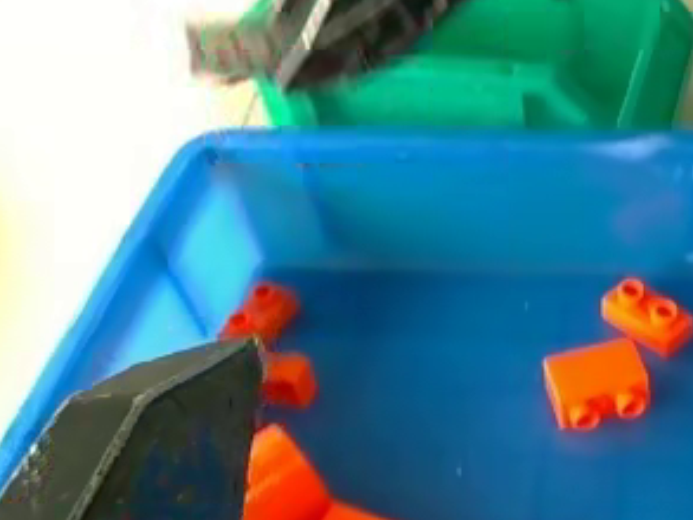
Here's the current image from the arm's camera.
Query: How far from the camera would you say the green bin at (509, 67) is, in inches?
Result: I'd say 13.2 in.
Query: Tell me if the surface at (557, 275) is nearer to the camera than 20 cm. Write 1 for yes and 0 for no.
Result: 0
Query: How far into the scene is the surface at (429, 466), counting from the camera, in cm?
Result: Around 29.2 cm.
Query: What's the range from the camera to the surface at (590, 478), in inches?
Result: Roughly 10.8 in.
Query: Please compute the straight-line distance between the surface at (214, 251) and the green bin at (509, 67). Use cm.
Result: Approximately 12.5 cm.
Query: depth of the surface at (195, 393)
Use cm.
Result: Close to 8.4 cm.
